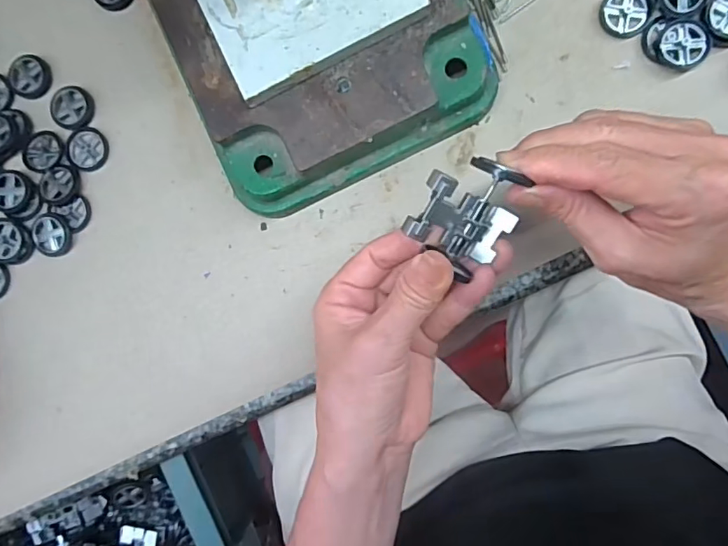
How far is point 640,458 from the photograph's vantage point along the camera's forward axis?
1.327 ft

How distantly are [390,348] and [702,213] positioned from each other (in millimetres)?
133

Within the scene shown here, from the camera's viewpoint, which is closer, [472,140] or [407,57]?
[407,57]

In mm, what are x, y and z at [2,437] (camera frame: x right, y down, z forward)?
(-234, 107, 336)

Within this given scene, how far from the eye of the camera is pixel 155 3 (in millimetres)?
296

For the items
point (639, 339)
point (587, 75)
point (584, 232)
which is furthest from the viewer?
point (639, 339)

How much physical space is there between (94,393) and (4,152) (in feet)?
0.54

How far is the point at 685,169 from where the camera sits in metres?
0.20

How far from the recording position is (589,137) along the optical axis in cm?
21.8

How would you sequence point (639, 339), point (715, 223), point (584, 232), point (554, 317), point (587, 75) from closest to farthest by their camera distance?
point (715, 223), point (584, 232), point (587, 75), point (639, 339), point (554, 317)

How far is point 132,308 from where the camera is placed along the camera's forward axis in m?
0.33

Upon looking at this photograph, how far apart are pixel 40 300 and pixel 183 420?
12.0cm

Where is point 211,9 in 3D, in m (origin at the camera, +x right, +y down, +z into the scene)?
(-0.081, -0.139, 0.279)

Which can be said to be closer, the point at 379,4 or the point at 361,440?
the point at 361,440

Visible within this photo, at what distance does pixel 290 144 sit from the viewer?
0.28 m

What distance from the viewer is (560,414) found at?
18.13 inches

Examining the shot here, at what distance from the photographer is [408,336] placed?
240 millimetres

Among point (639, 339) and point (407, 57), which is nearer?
point (407, 57)

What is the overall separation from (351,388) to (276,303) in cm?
9.7

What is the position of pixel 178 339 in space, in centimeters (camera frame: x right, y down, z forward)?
(-11.6, 4.1, 32.6)

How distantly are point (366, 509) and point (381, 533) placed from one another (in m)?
0.03

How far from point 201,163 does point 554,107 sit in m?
0.21

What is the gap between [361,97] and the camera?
28.1cm
